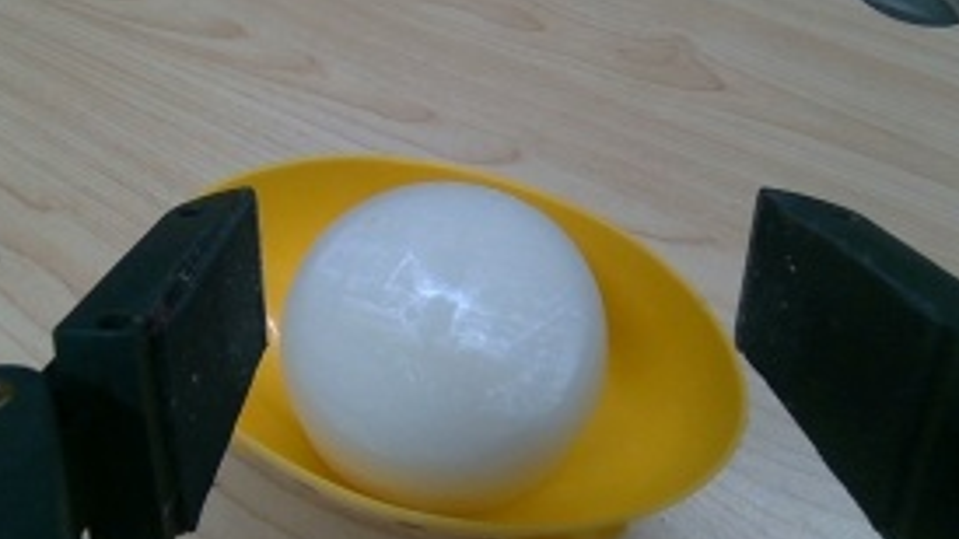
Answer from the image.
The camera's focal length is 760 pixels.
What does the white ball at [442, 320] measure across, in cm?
I'd say 6.4 centimeters.
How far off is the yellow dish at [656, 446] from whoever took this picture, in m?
The yellow dish at [656, 446] sits about 0.152 meters away.
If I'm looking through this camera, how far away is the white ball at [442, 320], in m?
About 0.145 meters.
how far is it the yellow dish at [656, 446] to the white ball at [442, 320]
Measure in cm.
~5.1 centimeters
